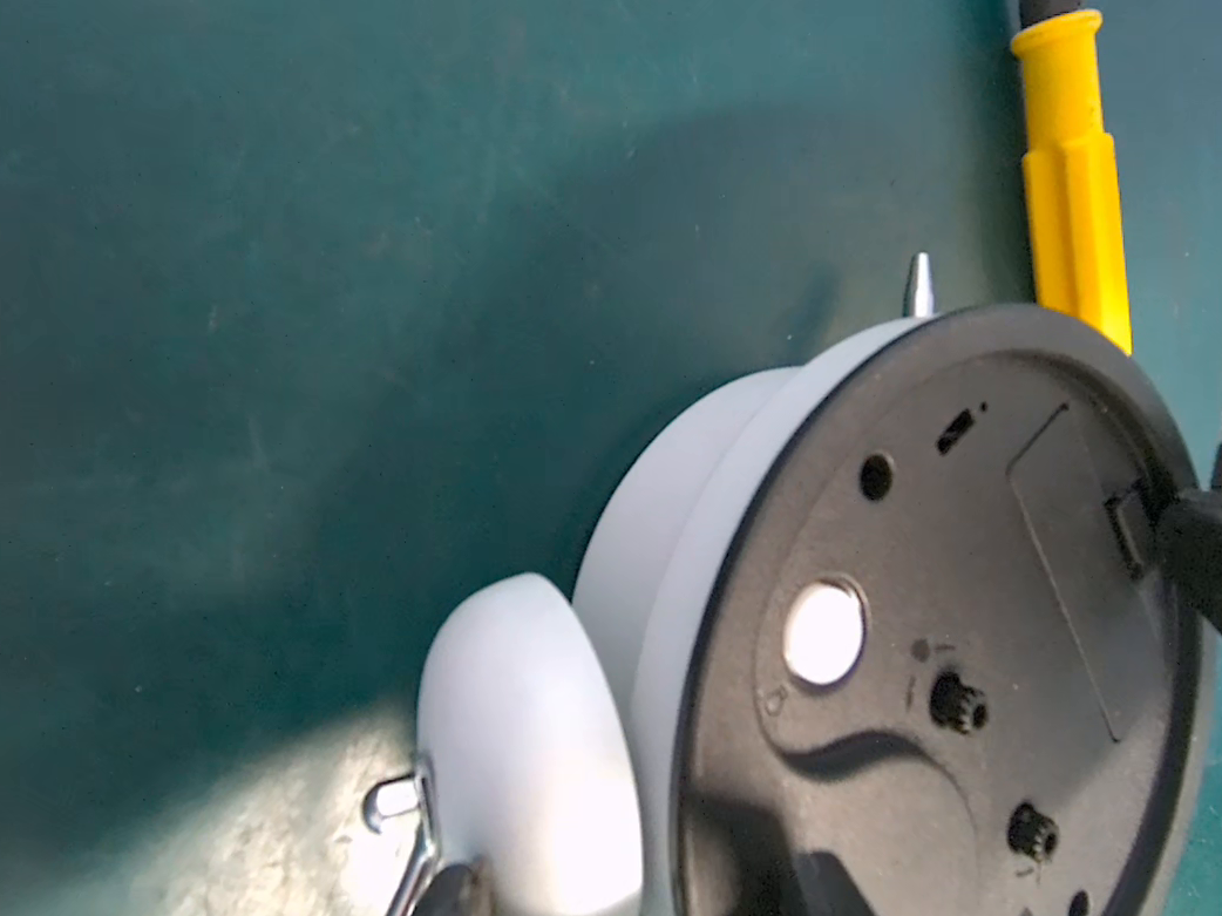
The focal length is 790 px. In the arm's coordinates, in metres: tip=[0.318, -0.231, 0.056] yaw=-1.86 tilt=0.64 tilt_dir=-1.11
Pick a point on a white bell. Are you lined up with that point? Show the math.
White bell: at (533, 755)
Going straight down, the gripper lands at: (645, 861)
Error right in the picture ≈ -0.013 m
Error up in the picture ≈ 0.014 m
Picture right, in the arm's axes = (cos(yaw), sin(yaw)) = (cos(-1.86), sin(-1.86)) = (-0.285, -0.958)
Picture up, in the arm's axes = (-sin(yaw), cos(yaw)) = (0.958, -0.285)
Move = error right · picture right + error up · picture up = -0.013 · (-0.285, -0.958) + 0.014 · (0.958, -0.285) = (0.017, 0.008) m
Goal = tip + move = (0.318, -0.231) + (0.017, 0.008) = (0.335, -0.223) m
Length of the move = √(0.017² + 0.008²) = 0.019 m
Lined up (within 0.02 m)? 0.019 < 0.02, so yes
